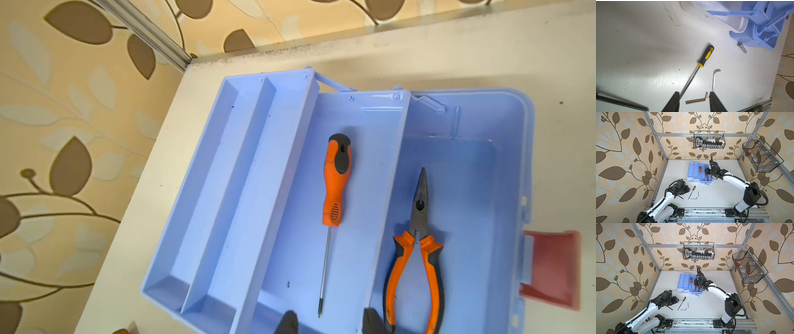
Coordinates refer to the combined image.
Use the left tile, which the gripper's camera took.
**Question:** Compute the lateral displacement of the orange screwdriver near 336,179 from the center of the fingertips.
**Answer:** right 0.9 cm

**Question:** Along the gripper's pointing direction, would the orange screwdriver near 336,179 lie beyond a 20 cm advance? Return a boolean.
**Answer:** false

